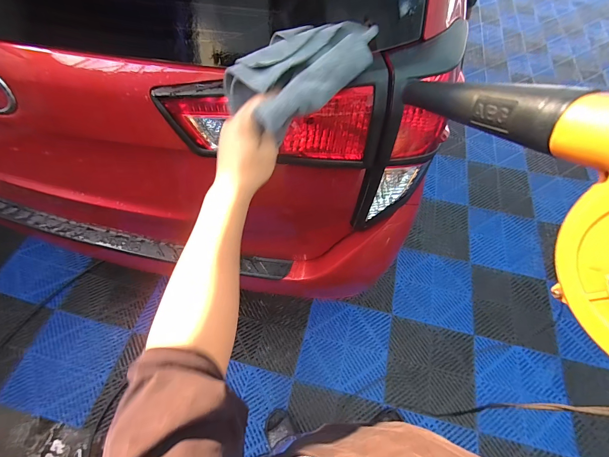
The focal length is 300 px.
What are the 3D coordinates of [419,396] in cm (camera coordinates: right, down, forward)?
(51.1, 74.7, 132.6)

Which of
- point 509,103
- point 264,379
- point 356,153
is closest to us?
point 509,103

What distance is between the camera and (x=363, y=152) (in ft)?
1.686

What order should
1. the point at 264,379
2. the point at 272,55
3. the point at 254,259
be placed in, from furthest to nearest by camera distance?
1. the point at 264,379
2. the point at 254,259
3. the point at 272,55

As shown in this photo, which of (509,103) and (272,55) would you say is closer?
(509,103)

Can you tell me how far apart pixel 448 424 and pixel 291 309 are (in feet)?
2.741

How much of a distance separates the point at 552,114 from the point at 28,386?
192.0 cm

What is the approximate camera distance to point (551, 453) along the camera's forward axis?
4.030ft

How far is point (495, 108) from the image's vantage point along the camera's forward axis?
0.252 m

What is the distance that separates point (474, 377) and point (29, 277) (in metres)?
2.264

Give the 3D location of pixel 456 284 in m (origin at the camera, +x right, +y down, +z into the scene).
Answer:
(0.824, 0.305, 1.614)

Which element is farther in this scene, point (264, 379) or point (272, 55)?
point (264, 379)

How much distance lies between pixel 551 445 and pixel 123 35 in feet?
7.795

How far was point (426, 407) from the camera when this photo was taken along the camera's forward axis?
130.4 centimetres

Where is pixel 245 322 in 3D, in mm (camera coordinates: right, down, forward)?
(-286, 451, 1435)

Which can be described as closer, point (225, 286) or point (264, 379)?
point (225, 286)

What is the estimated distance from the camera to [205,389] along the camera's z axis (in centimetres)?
25.9

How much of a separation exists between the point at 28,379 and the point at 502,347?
2.172m

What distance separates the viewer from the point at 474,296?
1584 millimetres

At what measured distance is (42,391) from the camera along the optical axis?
1.330 metres

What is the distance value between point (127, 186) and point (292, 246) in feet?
2.077

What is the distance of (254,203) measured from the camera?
112.3 cm

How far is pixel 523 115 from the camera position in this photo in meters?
0.229
